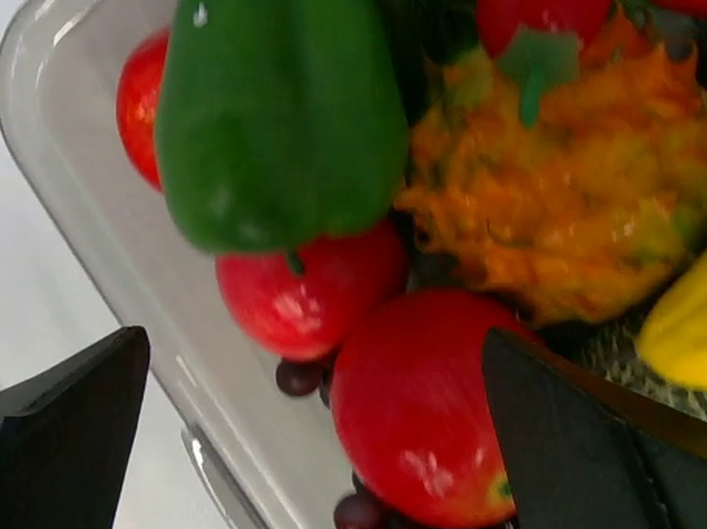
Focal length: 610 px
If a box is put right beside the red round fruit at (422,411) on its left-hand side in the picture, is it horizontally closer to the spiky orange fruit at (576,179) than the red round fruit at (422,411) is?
No
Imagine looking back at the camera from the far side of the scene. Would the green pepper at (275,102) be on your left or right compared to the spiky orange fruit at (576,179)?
Right
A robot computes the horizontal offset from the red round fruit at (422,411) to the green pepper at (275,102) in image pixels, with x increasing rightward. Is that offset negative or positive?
Negative
